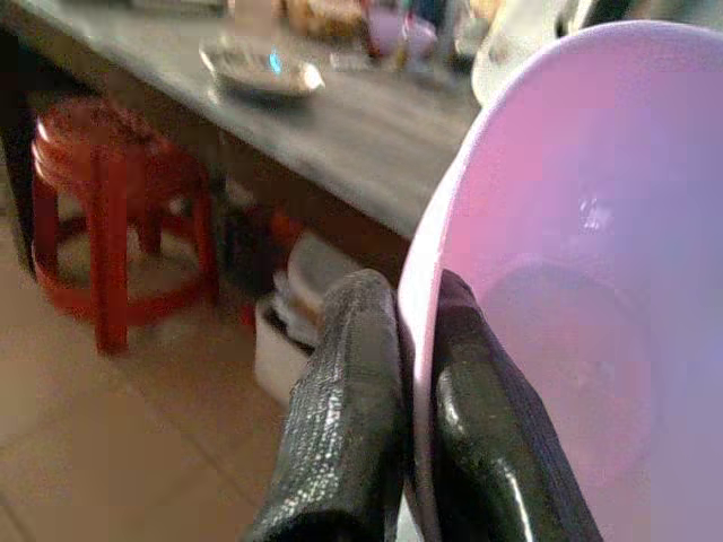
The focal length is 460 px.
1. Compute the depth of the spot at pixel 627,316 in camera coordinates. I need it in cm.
about 15.2 cm
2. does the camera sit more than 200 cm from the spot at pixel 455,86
no
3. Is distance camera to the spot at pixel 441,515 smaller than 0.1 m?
yes
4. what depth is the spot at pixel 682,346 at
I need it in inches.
about 5.9 in
